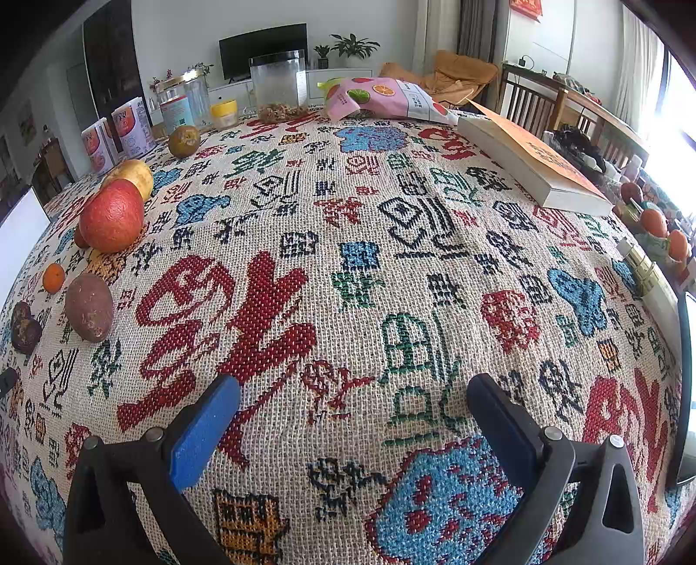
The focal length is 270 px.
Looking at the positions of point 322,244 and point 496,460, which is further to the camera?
point 322,244

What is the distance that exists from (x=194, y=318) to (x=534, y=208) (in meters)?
0.285

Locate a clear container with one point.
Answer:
[279,91]

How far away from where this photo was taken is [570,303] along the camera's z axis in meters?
0.135

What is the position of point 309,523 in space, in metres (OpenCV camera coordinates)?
(-0.016, 0.087, 0.076)

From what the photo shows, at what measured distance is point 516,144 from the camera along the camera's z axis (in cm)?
23.0

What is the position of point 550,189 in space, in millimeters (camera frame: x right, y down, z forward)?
(185, -102, 183)

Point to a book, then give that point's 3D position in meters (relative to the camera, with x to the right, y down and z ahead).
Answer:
[531, 163], at (0.183, -0.138, 0.202)

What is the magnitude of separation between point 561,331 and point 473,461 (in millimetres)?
95

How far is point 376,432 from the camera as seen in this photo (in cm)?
9.9

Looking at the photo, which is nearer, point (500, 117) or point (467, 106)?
point (500, 117)

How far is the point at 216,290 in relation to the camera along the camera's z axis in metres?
0.143

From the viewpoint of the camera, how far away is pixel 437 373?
0.113 metres

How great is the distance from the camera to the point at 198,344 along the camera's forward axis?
12.3 cm

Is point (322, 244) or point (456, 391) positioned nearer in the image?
point (456, 391)

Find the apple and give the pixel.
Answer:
(112, 216)

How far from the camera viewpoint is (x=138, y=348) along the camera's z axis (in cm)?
11.9

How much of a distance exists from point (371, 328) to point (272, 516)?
98 millimetres

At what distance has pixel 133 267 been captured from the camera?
15.6 cm

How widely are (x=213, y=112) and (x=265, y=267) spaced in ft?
1.212

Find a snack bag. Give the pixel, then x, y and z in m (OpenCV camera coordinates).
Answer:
(379, 98), at (0.037, -0.277, 0.292)
